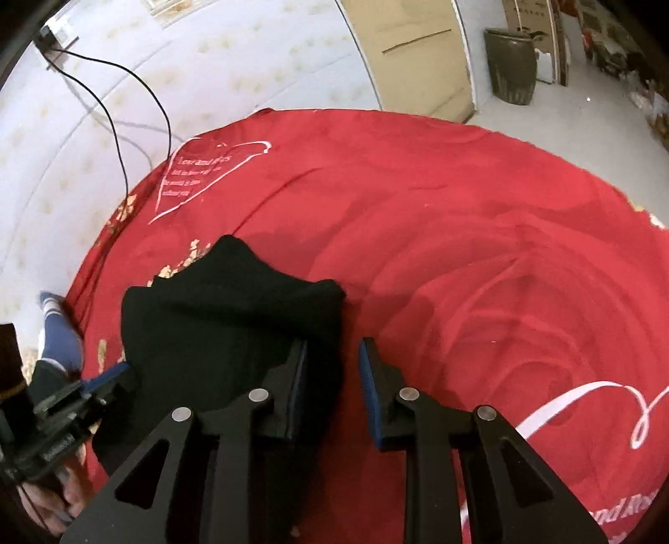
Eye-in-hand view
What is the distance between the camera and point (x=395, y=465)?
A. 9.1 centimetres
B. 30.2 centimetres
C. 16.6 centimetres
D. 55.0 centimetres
A
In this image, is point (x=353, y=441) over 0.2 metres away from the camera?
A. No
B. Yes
A
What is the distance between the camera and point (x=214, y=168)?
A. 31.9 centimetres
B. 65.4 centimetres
A
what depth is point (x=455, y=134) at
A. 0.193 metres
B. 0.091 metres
A
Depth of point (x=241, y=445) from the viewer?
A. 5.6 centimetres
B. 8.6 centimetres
A
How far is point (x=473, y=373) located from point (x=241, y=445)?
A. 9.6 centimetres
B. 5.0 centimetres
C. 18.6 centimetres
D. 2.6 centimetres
A
